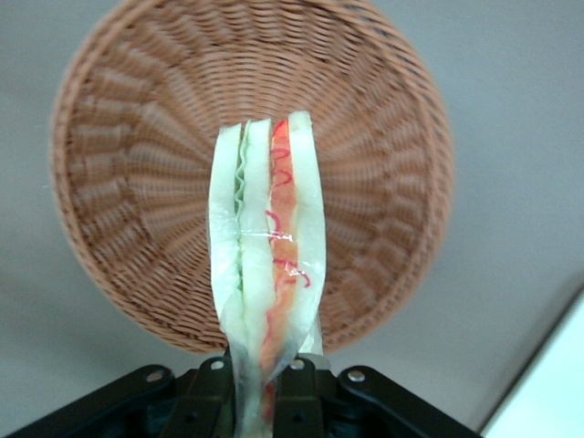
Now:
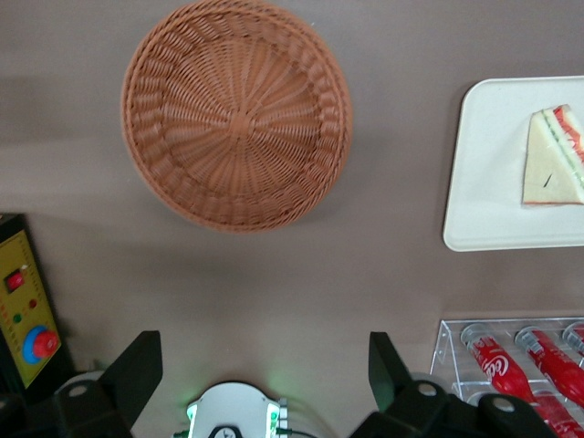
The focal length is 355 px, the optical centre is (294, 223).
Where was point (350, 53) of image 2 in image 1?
[462, 155]
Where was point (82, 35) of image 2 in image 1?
out of view
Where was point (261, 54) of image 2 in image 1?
[334, 97]
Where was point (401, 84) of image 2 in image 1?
[512, 230]
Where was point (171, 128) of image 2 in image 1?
[144, 141]
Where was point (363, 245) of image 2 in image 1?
hidden
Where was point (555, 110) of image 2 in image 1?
out of view
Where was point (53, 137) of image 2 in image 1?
out of view
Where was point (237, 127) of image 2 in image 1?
hidden
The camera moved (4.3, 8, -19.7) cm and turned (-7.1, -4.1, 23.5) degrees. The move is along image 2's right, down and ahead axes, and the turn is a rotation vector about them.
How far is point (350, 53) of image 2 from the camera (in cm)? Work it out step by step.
In image 1: (462, 155)
Lens distortion: small
Without the rotation = (462, 155) rotated by (7.1, 4.1, -23.5) degrees = (448, 33)
Shift in x = 448 − 350 = 98 px
Pixels from centre = 448 − 294 = 154 px
Depth = (focal length × move right − pixels from centre × move ahead) ÷ shift = (355 × 4.3 − 154 × (-19.7)) ÷ 98 = (1526.5 − (-3033.8)) ÷ 98 = 4560.3 ÷ 98 = 46.5 cm
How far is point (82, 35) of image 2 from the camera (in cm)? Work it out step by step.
In image 1: out of view, so can't triangulate
Depth by eye ≈ 45.1 cm
